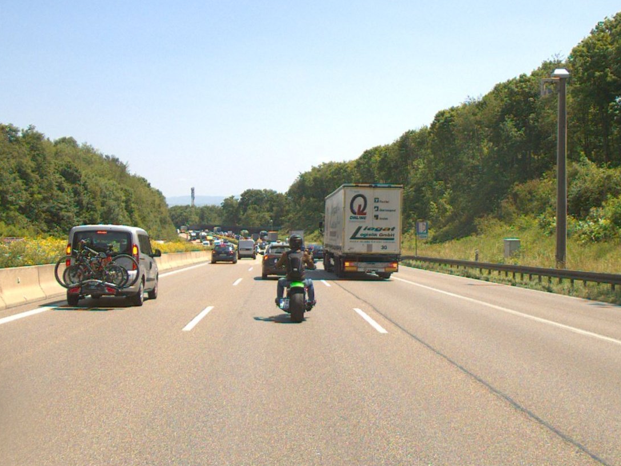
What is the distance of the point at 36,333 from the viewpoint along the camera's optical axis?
49.7ft

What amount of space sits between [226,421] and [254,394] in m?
1.42

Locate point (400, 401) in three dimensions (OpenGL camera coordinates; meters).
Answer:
(0.88, -1.57, -9.04)

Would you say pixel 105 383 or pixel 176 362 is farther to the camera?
pixel 176 362

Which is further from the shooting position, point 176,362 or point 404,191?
point 404,191

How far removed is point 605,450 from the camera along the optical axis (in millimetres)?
6900

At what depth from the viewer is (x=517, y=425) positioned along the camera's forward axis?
7796mm

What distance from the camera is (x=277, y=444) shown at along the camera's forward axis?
7.00 metres

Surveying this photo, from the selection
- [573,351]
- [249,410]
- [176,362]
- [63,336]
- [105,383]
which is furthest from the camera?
[63,336]

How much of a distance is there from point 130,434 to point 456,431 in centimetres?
266

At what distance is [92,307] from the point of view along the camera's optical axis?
67.3 feet

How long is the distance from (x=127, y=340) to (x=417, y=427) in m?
7.48

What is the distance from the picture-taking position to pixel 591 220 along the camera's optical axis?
45334 mm

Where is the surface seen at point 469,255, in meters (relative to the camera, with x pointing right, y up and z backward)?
(9.80, -1.35, -57.06)

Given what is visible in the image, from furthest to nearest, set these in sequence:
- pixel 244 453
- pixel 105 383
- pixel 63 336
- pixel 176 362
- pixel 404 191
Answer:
pixel 404 191 > pixel 63 336 > pixel 176 362 > pixel 105 383 > pixel 244 453

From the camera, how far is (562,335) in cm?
1591

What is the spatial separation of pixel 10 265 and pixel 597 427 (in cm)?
1806

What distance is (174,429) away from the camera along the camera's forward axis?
7.50m

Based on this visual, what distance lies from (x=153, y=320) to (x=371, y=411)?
10.2 meters

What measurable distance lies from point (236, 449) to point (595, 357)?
24.3 ft

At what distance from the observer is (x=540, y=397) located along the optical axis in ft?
30.8

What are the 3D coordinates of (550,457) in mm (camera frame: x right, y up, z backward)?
(1750, -1560, -6738)

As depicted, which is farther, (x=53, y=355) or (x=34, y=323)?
(x=34, y=323)
